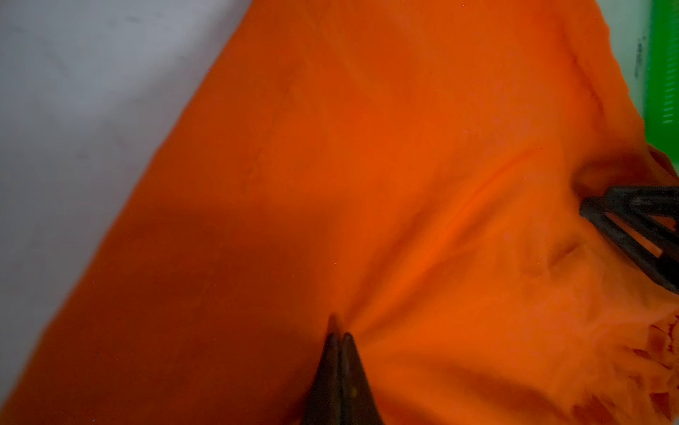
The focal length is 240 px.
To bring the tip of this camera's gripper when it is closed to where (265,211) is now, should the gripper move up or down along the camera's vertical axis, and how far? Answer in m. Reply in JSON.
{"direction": "up", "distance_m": 0.049}

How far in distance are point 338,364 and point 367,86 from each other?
9.2 cm

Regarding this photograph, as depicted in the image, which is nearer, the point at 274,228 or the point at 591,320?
the point at 274,228

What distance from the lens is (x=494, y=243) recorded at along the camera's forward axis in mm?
123

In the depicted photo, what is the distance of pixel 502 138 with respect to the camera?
0.127m

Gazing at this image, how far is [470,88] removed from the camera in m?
0.119

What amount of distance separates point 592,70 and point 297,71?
0.750 ft

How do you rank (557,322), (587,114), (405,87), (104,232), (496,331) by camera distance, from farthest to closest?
(587,114) > (557,322) > (496,331) > (405,87) > (104,232)

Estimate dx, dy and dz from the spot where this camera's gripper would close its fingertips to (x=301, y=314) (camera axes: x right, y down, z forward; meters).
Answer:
(-0.012, -0.015, -0.009)

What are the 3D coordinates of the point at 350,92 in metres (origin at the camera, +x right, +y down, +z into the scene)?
(0.005, -0.040, 0.088)

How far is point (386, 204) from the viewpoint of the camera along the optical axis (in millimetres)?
99

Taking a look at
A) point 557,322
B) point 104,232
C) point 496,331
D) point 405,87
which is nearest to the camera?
point 104,232

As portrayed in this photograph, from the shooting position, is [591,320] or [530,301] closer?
[530,301]

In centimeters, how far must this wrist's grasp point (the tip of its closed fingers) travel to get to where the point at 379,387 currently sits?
3.1

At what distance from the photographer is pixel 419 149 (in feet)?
0.339

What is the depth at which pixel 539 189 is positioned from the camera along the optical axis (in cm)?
14.5

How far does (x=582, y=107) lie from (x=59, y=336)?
0.958 ft

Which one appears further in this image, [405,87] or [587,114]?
[587,114]

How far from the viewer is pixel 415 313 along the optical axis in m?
0.107

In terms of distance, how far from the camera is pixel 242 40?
0.249 feet

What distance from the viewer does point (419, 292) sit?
107 millimetres

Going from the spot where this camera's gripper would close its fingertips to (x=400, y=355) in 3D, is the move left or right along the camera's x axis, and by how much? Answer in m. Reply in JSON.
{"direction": "right", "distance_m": 0.029}

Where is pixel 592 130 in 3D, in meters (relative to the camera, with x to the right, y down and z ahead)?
(0.195, -0.055, 0.183)

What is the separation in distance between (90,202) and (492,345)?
168 mm

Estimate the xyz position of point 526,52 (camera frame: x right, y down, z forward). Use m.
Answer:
(0.114, -0.087, 0.144)

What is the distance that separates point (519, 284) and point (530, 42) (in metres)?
0.136
